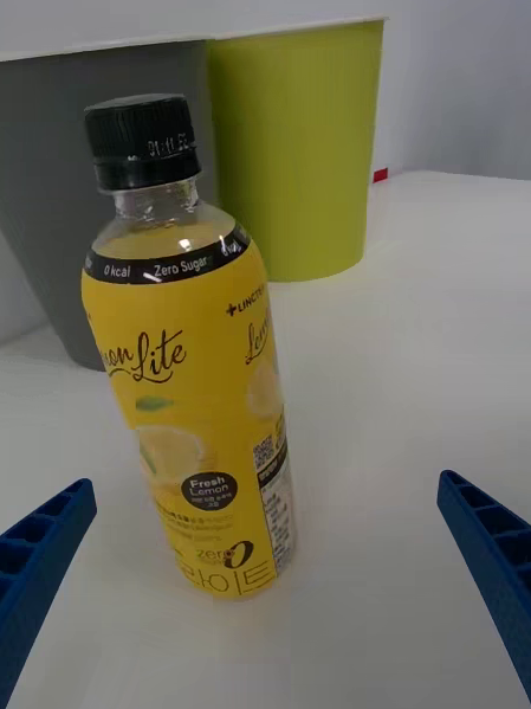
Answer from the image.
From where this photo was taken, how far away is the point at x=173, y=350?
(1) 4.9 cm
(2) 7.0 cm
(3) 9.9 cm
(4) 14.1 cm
(4) 14.1 cm
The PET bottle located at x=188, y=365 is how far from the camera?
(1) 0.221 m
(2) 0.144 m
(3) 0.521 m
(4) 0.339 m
(2) 0.144 m
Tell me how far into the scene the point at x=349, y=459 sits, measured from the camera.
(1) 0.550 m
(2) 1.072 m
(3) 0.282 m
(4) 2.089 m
(3) 0.282 m
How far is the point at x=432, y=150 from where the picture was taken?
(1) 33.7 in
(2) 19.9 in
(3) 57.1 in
(1) 33.7 in
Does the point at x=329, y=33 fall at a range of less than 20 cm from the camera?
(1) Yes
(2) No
(2) No
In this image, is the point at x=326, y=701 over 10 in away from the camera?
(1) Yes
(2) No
(2) No
